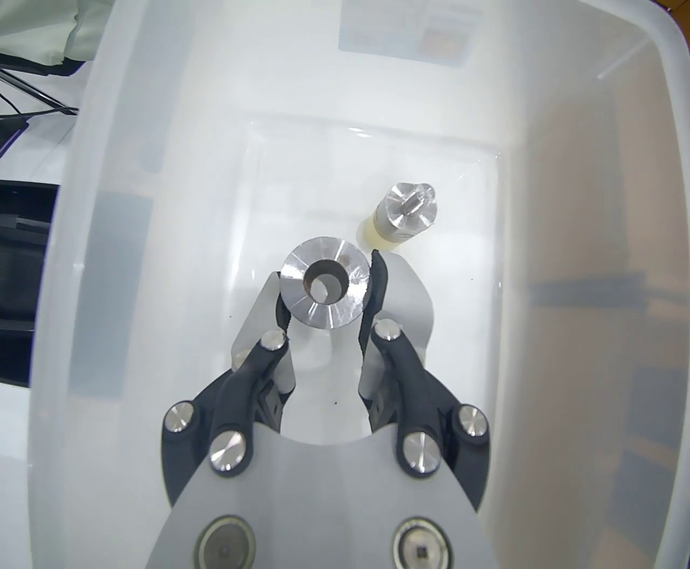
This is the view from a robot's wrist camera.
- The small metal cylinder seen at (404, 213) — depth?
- 4.5 inches
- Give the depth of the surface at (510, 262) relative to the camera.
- 6.3 inches
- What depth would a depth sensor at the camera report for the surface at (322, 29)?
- 4.1 inches
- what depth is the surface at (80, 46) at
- 11.4 inches
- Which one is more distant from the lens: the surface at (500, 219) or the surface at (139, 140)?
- the surface at (500, 219)
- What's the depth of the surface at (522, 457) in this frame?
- 5.2 inches
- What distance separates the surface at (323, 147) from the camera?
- 6.5 inches
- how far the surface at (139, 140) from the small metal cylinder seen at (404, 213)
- 3.9 inches
